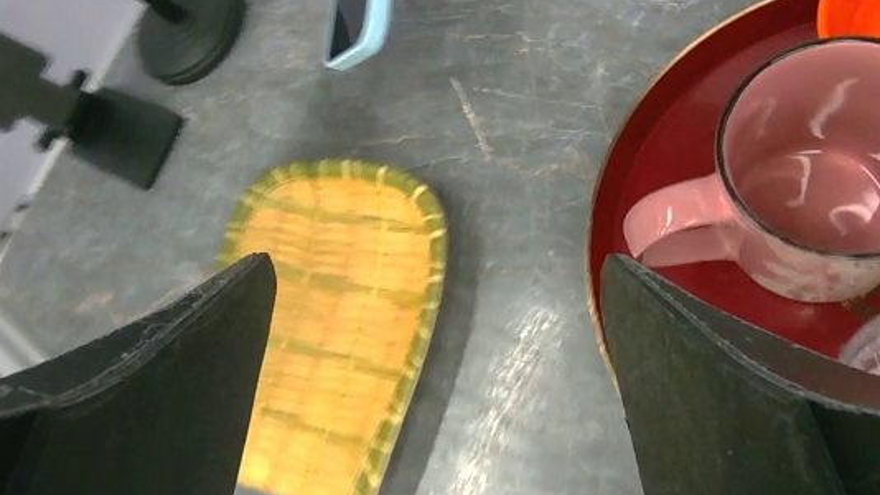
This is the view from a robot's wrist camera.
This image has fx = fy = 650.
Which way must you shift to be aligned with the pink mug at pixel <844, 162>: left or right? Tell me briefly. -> My answer: right.
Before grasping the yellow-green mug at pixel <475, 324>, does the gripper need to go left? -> I don't see any yellow-green mug in this image.
